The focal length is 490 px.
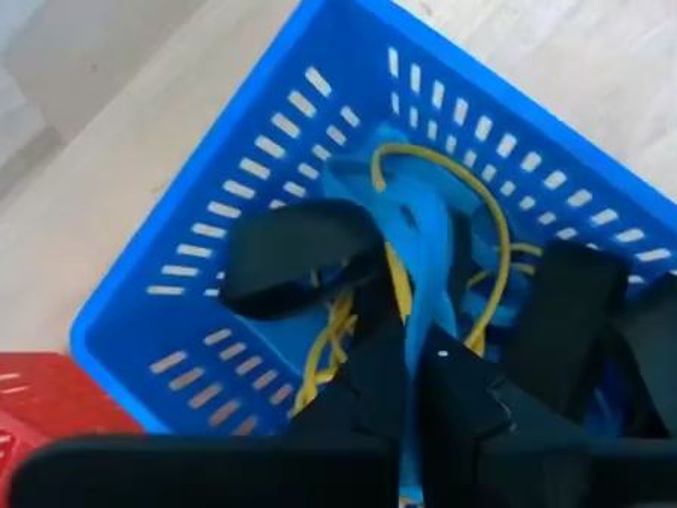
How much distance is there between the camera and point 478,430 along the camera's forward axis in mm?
60

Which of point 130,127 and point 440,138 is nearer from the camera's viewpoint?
point 440,138

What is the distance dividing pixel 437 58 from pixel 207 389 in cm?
10.5

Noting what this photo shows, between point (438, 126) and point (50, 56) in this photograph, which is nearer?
point (438, 126)

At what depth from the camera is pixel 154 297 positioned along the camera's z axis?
0.135m

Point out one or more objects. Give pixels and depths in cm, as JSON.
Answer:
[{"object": "blue basket", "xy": [245, 188], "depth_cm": 13.7}]

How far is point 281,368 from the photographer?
6.54 inches

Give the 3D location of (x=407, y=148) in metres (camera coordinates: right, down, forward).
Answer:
(0.022, -0.033, 0.154)

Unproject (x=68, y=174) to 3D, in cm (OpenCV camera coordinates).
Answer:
(-10.3, -3.0, 19.0)

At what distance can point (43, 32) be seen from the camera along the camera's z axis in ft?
0.627

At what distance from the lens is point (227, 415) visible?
0.135 m

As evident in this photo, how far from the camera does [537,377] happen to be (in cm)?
11.8

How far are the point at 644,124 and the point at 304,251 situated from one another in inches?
4.39

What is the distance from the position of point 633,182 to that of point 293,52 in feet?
0.257

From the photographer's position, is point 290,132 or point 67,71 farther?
point 67,71

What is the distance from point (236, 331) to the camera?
0.547 ft

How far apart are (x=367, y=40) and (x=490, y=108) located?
35 mm

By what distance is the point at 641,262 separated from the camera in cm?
11.5
